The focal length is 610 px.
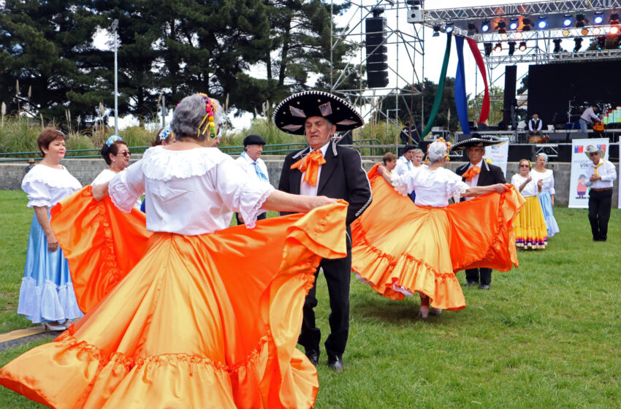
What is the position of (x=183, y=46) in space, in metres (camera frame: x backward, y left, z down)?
(-30.94, 6.38, -7.97)

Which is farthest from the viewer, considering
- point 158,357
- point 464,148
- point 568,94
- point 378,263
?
point 568,94

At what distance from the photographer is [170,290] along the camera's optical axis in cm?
314

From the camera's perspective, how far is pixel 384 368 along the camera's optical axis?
16.8 feet

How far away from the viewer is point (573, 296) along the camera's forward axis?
25.5 feet

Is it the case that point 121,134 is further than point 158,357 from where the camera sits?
Yes

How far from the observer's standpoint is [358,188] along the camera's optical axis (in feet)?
16.1

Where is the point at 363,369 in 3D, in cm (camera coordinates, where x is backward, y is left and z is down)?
(-504, -43, 136)

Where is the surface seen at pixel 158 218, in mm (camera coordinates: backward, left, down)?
(-3424, 849, 75)

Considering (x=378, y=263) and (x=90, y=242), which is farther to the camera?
(x=378, y=263)

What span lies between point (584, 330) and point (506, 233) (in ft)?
4.24

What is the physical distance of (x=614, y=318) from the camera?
22.1 ft

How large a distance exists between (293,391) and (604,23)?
19884 mm

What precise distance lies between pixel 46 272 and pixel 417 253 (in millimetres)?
3738

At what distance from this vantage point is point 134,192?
3.75 meters

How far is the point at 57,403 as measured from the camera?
9.41 ft

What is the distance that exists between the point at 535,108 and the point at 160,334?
2749cm

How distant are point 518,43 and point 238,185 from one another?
25121mm

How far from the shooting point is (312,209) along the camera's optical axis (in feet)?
11.5

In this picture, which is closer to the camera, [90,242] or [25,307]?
[90,242]

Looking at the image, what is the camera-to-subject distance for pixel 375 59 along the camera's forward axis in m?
19.7

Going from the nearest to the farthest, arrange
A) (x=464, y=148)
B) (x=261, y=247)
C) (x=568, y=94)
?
(x=261, y=247) → (x=464, y=148) → (x=568, y=94)

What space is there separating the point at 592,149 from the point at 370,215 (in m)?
7.75
